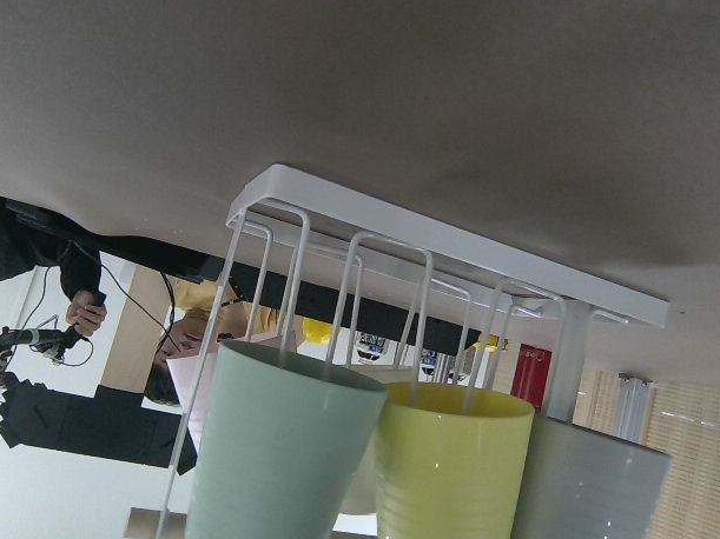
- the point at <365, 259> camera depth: 0.375 metres.
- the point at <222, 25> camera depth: 0.128 metres.
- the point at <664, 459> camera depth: 0.246 metres.
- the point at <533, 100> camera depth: 0.126 metres.
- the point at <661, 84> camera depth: 0.108 metres.
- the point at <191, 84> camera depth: 0.166 metres.
